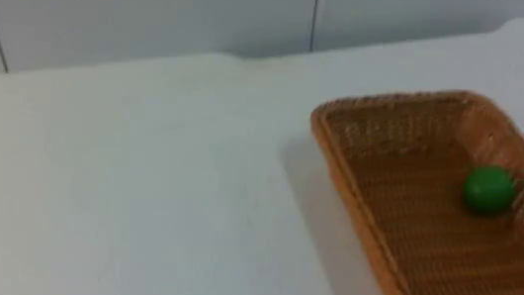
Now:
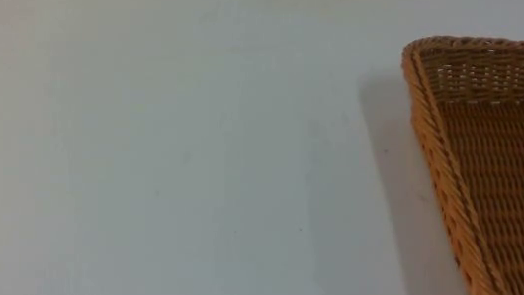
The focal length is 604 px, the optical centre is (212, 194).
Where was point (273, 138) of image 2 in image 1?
[204, 210]
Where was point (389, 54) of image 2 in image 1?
[302, 117]
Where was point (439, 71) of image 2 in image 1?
[347, 129]
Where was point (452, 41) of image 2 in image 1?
[354, 101]
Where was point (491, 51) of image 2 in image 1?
[391, 106]
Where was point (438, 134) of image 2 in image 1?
[351, 189]
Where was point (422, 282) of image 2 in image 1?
out of view
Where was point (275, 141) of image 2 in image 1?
[207, 212]
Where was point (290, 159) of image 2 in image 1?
[223, 229]
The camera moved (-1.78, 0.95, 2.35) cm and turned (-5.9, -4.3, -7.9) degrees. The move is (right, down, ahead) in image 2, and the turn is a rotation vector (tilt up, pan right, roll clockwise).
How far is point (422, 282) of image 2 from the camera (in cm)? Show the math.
Same point in image 1: out of view, so can't triangulate
Depth ≈ 47.1 cm
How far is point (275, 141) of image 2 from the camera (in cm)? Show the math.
Same point in image 1: (207, 212)
Lens distortion: small
Without the rotation = (207, 212) rotated by (5.9, 4.3, 7.9) degrees = (254, 152)
Shift in x = 254 - 275 = -21 px
Pixels from centre = 254 - 212 = 42 px
Depth = (focal length · move right - pixels from centre · move ahead) / shift = (604 · (-1.78) - 42 · 2.35) / (-21) = (-1075.12 - 98.7) / (-21) = -1173.82 / (-21) = 55.9 cm
